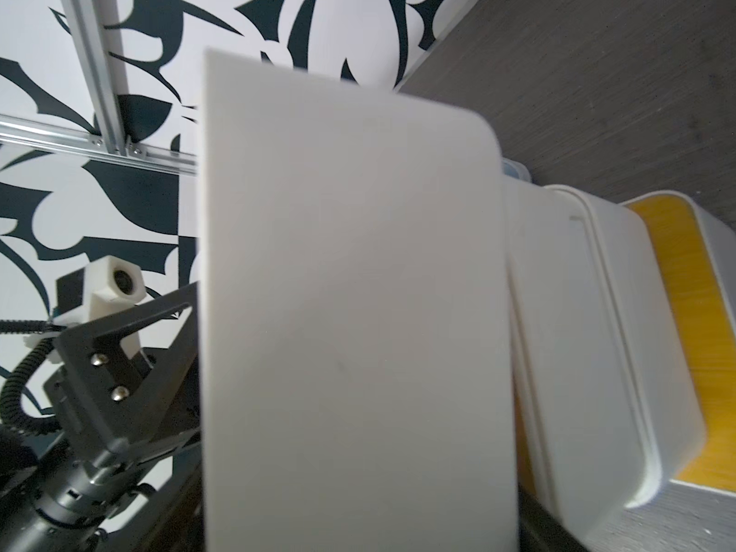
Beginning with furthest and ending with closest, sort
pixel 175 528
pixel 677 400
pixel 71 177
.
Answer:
pixel 71 177
pixel 677 400
pixel 175 528

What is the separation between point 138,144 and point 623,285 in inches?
28.96

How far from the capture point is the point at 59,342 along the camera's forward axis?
5.62 inches

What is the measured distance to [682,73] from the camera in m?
0.229

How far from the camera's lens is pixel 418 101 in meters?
0.064

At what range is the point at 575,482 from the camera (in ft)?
0.293

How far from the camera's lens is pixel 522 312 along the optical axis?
93mm

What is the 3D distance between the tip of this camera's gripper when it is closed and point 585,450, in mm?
70

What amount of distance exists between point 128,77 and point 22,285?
36.0 centimetres

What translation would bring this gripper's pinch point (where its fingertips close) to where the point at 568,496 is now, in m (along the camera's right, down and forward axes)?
(0.060, 0.004, -0.008)

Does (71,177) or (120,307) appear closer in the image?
(120,307)

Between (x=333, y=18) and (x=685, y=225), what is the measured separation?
421 millimetres

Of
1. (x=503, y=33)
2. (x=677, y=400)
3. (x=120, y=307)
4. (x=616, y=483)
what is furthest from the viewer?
(x=503, y=33)

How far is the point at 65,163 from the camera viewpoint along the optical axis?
52.1 centimetres

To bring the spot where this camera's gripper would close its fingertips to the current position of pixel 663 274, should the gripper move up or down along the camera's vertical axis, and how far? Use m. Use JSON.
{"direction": "up", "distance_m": 0.052}

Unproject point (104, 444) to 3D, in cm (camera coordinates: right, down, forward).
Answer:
(-12.0, 7.1, 13.1)

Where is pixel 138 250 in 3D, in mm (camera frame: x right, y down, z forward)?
(-440, -45, 561)

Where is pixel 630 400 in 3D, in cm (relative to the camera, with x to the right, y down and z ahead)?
(9.4, 4.2, 11.7)

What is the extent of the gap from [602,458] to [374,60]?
1.650 feet

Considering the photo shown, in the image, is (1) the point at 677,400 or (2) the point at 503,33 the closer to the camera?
(1) the point at 677,400

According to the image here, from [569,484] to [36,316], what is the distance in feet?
2.333

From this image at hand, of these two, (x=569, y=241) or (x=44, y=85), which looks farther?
(x=44, y=85)

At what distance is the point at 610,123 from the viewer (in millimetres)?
261

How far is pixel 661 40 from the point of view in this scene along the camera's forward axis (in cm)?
23.8

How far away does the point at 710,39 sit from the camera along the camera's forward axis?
8.62 inches

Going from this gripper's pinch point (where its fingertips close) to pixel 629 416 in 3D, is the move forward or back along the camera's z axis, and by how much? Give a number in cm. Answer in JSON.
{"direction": "forward", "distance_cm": 2.0}

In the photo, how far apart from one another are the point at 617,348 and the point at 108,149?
0.740m
